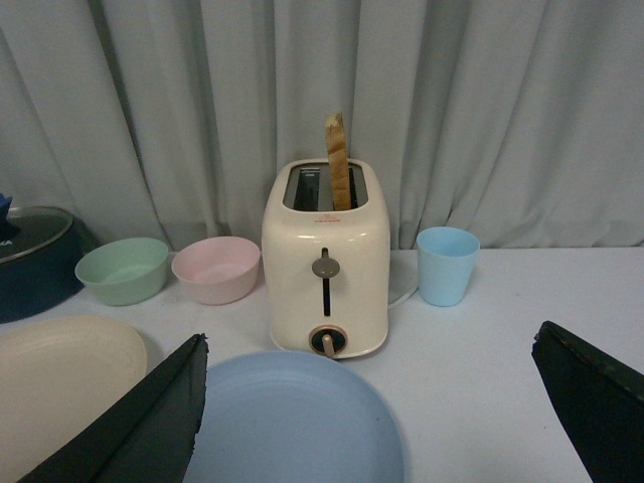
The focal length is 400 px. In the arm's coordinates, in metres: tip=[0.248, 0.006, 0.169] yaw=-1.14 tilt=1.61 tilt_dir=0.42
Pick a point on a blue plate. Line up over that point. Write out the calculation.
Blue plate: at (289, 417)
Going straight down, the gripper lands: below the picture
Gap right in the picture ≈ -0.046 m
Gap up in the picture ≈ 0.176 m
Picture right, in the arm's axes = (cos(yaw), sin(yaw)) = (cos(-1.14), sin(-1.14)) = (0.418, -0.909)
Picture up, in the arm's axes = (-sin(yaw), cos(yaw)) = (0.909, 0.418)
Move = gap right · picture right + gap up · picture up = -0.046 · (0.418, -0.909) + 0.176 · (0.909, 0.418) = (0.141, 0.115) m
Goal = tip + move = (0.248, 0.006) + (0.141, 0.115) = (0.389, 0.121) m
Distance to move = √(0.141² + 0.115²) = 0.182 m
Already lined up (within 0.02 m)? 0.182 ≥ 0.02, so no
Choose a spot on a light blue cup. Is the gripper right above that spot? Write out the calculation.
Light blue cup: at (448, 279)
Going straight down, the gripper lands: below the picture
Gap right in the picture ≈ 0.138 m
Gap up in the picture ≈ 0.329 m
Picture right, in the arm's axes = (cos(yaw), sin(yaw)) = (cos(-1.14), sin(-1.14)) = (0.418, -0.909)
Picture up, in the arm's axes = (-sin(yaw), cos(yaw)) = (0.909, 0.418)
Move = gap right · picture right + gap up · picture up = 0.138 · (0.418, -0.909) + 0.329 · (0.909, 0.418) = (0.357, 0.012) m
Goal = tip + move = (0.248, 0.006) + (0.357, 0.012) = (0.605, 0.018) m
Distance to move = √(0.357² + 0.012²) = 0.357 m
Lined up (within 0.02 m)? 0.357 ≥ 0.02, so no
